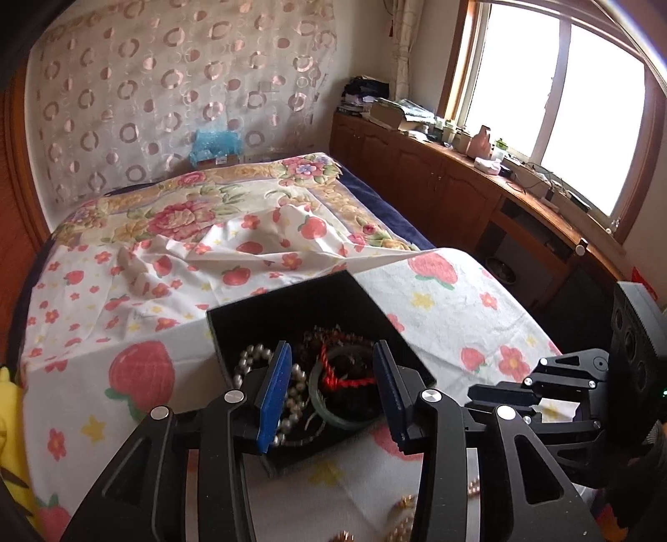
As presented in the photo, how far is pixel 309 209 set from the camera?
89.8cm

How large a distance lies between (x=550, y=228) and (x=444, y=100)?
1212 millimetres

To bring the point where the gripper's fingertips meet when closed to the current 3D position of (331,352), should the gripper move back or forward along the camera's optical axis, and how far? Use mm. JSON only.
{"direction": "forward", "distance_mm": 67}

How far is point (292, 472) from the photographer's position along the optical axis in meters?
0.15

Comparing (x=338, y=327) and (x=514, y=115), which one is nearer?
(x=338, y=327)

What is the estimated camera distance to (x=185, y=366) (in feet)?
0.63

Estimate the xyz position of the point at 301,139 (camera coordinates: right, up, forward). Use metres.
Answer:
(-0.252, 1.155, 1.812)

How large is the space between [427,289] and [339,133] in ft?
6.46

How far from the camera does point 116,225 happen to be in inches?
28.09

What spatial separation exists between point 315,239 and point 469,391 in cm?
56.7

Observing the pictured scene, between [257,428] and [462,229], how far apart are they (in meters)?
1.42

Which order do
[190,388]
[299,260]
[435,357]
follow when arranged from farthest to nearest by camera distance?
[299,260]
[435,357]
[190,388]

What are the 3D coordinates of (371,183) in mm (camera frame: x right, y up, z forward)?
(272, 713, 1724)

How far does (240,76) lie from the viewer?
4.069ft

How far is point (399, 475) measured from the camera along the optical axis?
15.5 centimetres

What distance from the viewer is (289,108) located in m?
1.58

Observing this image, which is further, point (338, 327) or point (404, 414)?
point (338, 327)

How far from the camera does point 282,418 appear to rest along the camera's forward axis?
0.555 feet

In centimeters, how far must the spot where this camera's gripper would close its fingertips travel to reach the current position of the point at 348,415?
8.1

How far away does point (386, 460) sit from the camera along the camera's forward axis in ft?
0.54

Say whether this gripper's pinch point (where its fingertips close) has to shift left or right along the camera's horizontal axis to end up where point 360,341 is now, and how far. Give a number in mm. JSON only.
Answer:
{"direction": "right", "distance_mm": 23}

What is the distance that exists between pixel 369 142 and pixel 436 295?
1656mm

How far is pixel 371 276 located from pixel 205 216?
2.506 feet

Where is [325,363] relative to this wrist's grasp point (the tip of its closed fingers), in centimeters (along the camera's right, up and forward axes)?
(-0.5, -2.5, 5.3)

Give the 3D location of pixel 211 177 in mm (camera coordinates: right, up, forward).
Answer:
(-557, 486, 1015)

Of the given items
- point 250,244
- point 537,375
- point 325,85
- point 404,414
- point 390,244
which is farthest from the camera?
point 325,85
